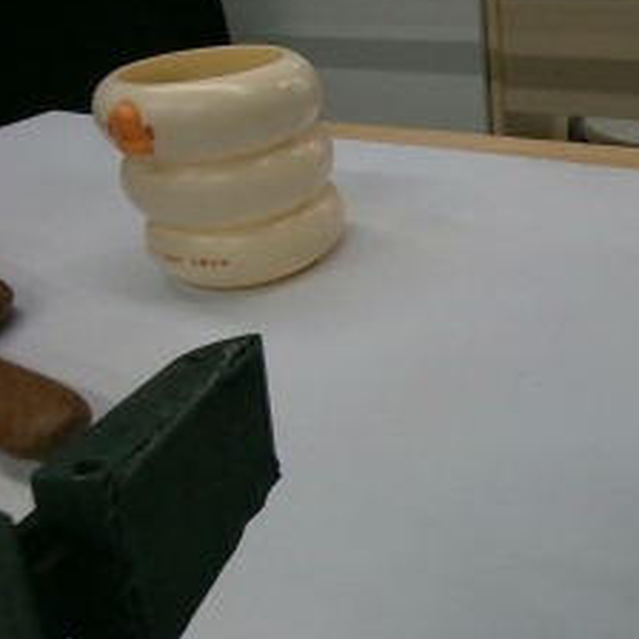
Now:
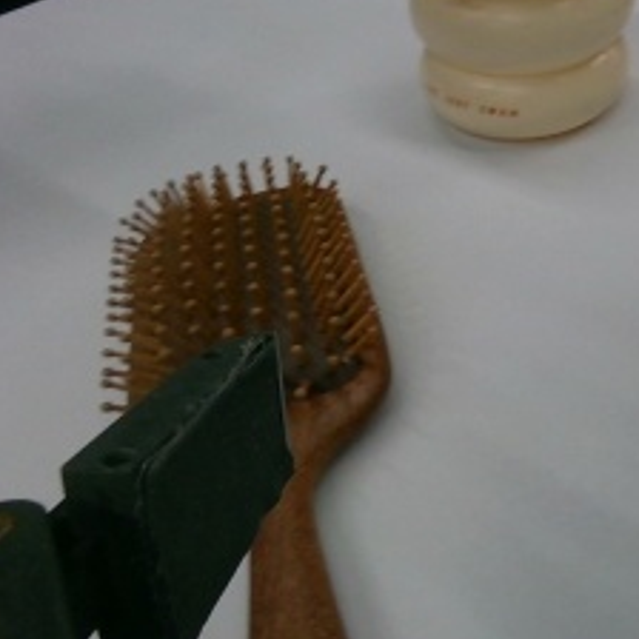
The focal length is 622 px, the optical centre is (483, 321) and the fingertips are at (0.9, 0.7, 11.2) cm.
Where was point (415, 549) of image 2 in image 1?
out of view
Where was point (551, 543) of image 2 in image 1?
out of view
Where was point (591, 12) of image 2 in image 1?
[293, 167]
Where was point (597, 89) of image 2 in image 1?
[310, 234]
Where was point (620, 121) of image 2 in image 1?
[344, 261]
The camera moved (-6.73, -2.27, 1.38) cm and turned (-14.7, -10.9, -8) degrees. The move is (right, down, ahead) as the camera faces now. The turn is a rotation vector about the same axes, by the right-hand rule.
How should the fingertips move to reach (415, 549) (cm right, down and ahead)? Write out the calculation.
In image 1: out of view, so can't triangulate
Depth by eye ≈ 16.9 cm
Right of the camera = (x − centre x) × depth / focal length = (415 − 483) × 16.9 / 622 = -1.8 cm
Down from the camera = (y − centre y) × depth / focal length = (549 − 321) × 16.9 / 622 = 6.2 cm
Offset = (right, down, depth) − fingertips = (-1.8, 6.2, 16.9) − (0.9, 0.7, 11.2) = (-2.7, 5.5, 5.7) cm
Would closing now pinch that exact spot? no
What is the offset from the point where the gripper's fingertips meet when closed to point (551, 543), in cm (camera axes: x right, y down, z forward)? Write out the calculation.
In image 1: out of view, so can't triangulate
Depth by eye ≈ 16.8 cm
Right of the camera = (x − centre x) × depth / focal length = (551 − 483) × 16.8 / 622 = 1.8 cm
Down from the camera = (y − centre y) × depth / focal length = (543 − 321) × 16.8 / 622 = 6.0 cm
Offset = (right, down, depth) − fingertips = (1.8, 6.0, 16.8) − (0.9, 0.7, 11.2) = (0.9, 5.3, 5.6) cm
Would closing now pinch that exact spot? no
